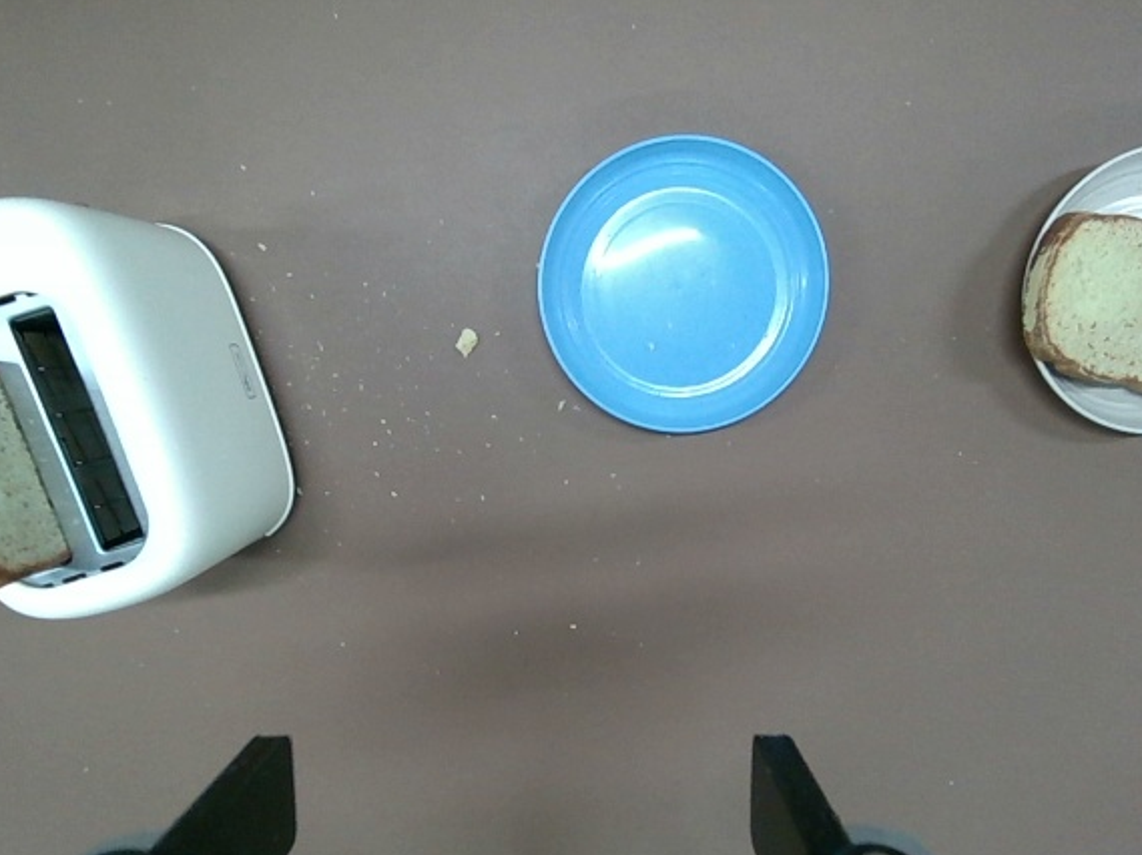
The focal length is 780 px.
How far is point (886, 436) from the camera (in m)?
0.567
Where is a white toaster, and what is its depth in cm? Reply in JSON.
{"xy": [147, 400], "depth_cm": 40.5}
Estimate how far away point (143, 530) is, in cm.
41.0
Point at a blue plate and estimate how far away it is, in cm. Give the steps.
Pixel: (685, 283)
Edges: (578, 389), (788, 179)
Size in pixels = sqrt((788 - 578)^2 + (389 - 179)^2) = 297 px
True size: about 19.8 cm
Depth = focal length * true size / size in pixels = 780 * 19.8 / 297 = 52.0 cm
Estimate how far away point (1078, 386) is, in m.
0.547
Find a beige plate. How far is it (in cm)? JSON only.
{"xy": [1132, 179], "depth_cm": 52.9}
